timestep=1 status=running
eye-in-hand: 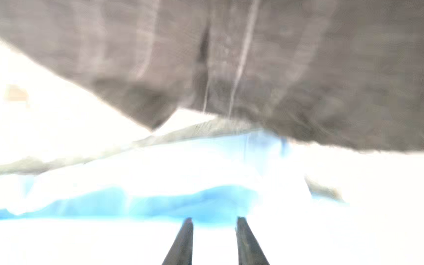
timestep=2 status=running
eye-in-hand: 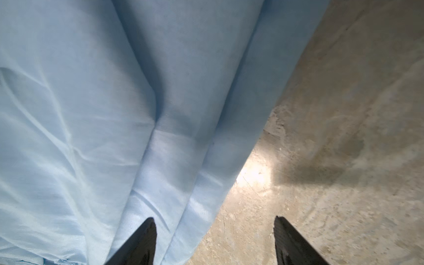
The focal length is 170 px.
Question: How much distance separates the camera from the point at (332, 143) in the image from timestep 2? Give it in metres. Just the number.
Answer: 0.092

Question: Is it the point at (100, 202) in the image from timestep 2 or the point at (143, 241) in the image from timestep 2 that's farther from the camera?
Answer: point at (100, 202) in the image from timestep 2

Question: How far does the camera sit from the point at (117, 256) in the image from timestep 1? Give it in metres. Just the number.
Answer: 0.179

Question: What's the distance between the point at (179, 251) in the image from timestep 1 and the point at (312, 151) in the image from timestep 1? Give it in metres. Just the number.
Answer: 0.119

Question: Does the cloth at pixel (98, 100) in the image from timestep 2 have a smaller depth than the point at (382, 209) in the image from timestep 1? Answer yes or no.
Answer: yes

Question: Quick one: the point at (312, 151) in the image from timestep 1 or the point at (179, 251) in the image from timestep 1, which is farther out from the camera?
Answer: point at (312, 151) in the image from timestep 1

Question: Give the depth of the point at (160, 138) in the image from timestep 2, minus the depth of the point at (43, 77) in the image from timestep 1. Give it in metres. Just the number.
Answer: -0.056

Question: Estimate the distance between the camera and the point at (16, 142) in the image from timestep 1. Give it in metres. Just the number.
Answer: 0.176

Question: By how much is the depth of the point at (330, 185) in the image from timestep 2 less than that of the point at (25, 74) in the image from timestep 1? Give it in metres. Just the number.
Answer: 0.063

